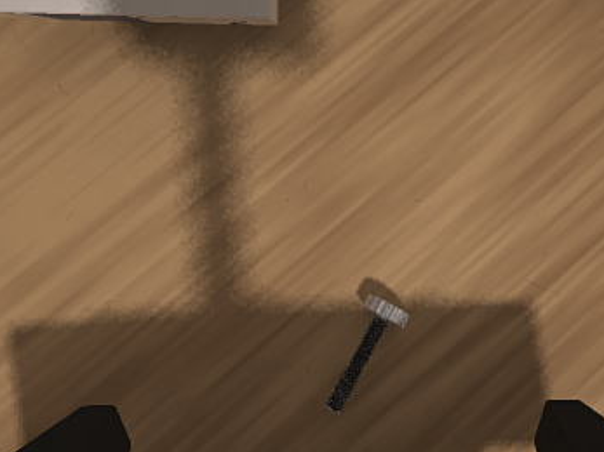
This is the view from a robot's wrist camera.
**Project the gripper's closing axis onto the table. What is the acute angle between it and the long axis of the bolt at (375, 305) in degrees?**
60

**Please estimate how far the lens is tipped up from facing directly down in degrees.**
10

